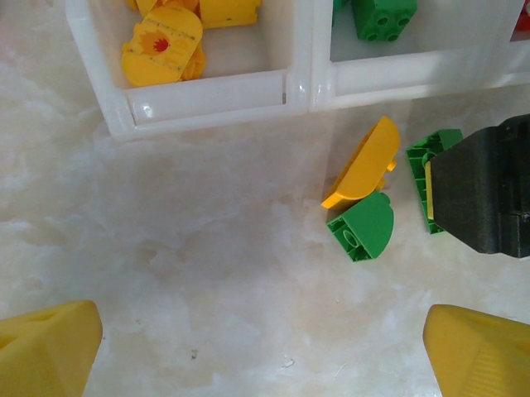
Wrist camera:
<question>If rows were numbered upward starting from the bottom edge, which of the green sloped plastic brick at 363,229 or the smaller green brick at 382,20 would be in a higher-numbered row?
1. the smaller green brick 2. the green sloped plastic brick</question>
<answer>1.</answer>
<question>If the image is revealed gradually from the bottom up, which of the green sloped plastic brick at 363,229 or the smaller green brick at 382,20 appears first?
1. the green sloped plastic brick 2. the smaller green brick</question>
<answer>1.</answer>
